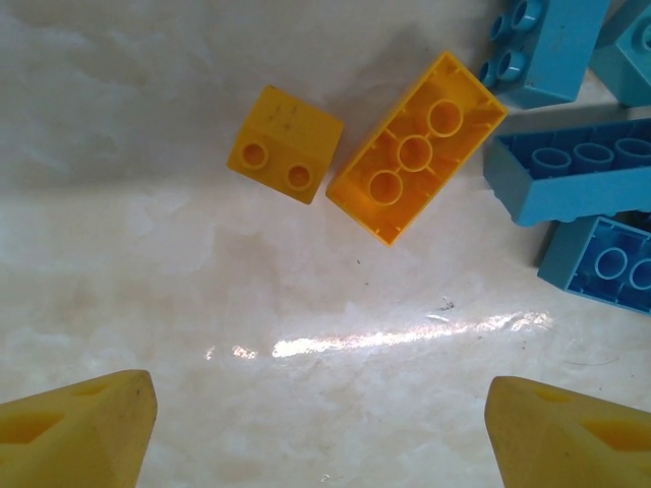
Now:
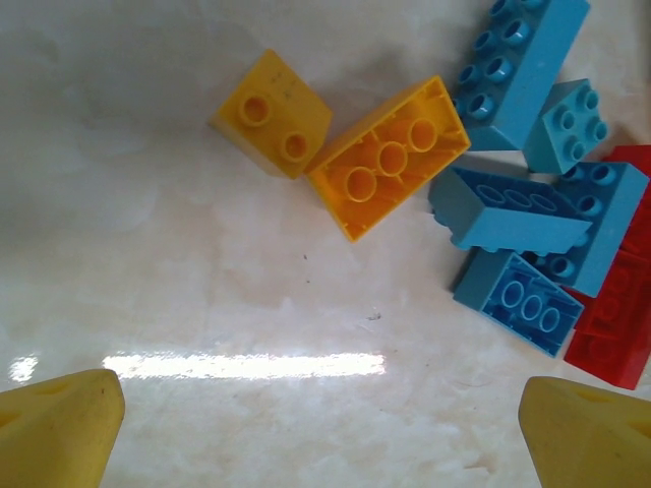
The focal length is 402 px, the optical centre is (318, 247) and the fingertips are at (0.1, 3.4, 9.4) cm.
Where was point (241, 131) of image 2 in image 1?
[250, 175]
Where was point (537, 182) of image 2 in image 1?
[632, 120]
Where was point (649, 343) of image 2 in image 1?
out of view
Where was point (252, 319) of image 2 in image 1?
[321, 325]
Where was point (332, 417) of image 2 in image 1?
[422, 406]
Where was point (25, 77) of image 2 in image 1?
[99, 170]
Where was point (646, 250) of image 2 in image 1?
out of view
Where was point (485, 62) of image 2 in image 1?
[513, 8]
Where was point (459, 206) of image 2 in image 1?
[511, 182]
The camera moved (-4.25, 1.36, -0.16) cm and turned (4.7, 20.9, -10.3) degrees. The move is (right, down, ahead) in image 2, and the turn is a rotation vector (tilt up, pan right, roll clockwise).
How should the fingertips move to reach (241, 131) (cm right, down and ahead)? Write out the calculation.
Match in image 1: (250, 175)
Lens distortion: small
With the camera's turn undone = (250, 175) rotated by (-4.7, -20.9, 10.3) degrees = (98, 175)
Shift in x = 98 - 241 = -143 px
Pixels from centre = 98 - 318 = -220 px
Depth = (focal length * move right - pixels from centre * move ahead) / shift = (402 * (-4.25) - (-220) * (-0.16)) / (-143) = (-1708.5 - 35.2) / (-143) = -1743.7 / (-143) = 12.2 cm
Right of the camera = (x - centre x) * depth / focal length = (241 - 318) * 12.2 / 402 = -2.3 cm
Down from the camera = (y - centre y) * depth / focal length = (131 - 247) * 12.2 / 402 = -3.5 cm
Offset = (right, down, depth) - fingertips = (-2.3, -3.5, 12.2) - (0.1, 3.4, 9.4) = (-2.4, -6.9, 2.8) cm
Between the fingers? no
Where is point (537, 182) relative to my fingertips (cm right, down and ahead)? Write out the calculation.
Match in image 1: (632, 120)
Lens distortion: small
With the camera's turn undone = (632, 120) rotated by (-4.7, -20.9, 10.3) degrees = (450, 210)
Shift in x = 450 - 537 = -87 px
Pixels from centre = 450 - 318 = 132 px
Depth = (focal length * move right - pixels from centre * move ahead) / shift = (402 * (-4.25) - 132 * (-0.16)) / (-87) = (-1708.5 - (-21.12)) / (-87) = -1687.38 / (-87) = 19.4 cm
Right of the camera = (x - centre x) * depth / focal length = (537 - 318) * 19.4 / 402 = 10.6 cm
Down from the camera = (y - centre y) * depth / focal length = (182 - 247) * 19.4 / 402 = -3.1 cm
Offset = (right, down, depth) - fingertips = (10.6, -3.1, 19.4) - (0.1, 3.4, 9.4) = (10.5, -6.5, 10.0) cm
Between the fingers? no
